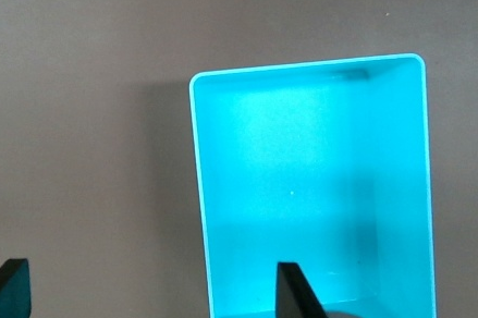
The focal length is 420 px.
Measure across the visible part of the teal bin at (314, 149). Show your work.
Physical span: about 25.4 cm
Edge pixels: (203, 225), (430, 205)
Span in the image = sqrt((430 - 203)^2 + (225 - 205)^2) = 228 px
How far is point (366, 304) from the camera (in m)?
0.534
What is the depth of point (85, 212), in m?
0.515
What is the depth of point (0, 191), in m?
0.508
